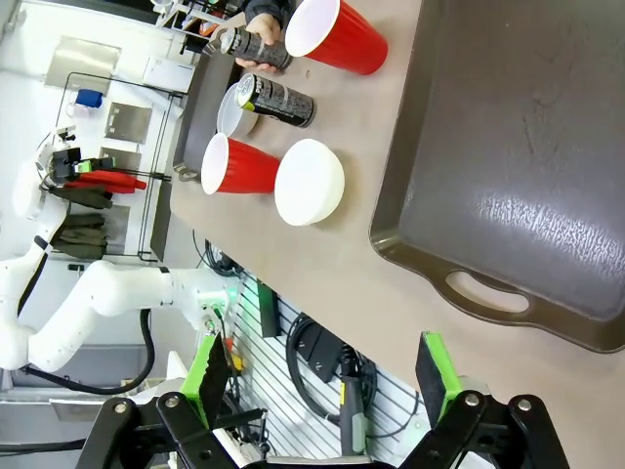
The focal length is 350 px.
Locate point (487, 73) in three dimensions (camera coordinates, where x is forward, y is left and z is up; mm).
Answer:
(303, -173, 171)

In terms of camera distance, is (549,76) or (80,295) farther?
(80,295)

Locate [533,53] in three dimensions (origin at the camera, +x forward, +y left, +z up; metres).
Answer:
(0.262, -0.208, 0.182)

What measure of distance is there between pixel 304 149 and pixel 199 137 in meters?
0.537

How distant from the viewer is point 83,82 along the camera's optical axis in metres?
3.258

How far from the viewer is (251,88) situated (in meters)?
0.441

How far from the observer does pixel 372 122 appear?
42.7cm

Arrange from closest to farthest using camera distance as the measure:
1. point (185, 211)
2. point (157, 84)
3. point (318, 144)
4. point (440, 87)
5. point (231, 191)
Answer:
point (440, 87), point (318, 144), point (231, 191), point (185, 211), point (157, 84)

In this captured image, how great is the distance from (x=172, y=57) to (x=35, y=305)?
3.720 metres

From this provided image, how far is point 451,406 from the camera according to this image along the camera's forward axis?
8.7 cm

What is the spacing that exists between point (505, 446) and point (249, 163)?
498mm

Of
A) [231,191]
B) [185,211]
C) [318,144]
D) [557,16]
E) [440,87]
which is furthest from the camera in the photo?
[185,211]

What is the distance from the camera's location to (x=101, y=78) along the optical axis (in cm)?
337.8

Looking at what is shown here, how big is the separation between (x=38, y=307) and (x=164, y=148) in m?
2.802

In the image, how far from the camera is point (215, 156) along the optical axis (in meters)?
0.515

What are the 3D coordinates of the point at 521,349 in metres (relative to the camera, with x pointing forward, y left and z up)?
(0.270, -0.182, -0.095)

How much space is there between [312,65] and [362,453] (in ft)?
2.163

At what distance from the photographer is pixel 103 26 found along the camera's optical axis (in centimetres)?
308.3

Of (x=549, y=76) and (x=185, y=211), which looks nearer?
(x=549, y=76)

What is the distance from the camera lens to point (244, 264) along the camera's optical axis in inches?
25.13

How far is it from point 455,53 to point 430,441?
0.384 m

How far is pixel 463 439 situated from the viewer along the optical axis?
0.242 ft

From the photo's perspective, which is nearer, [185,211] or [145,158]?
[185,211]
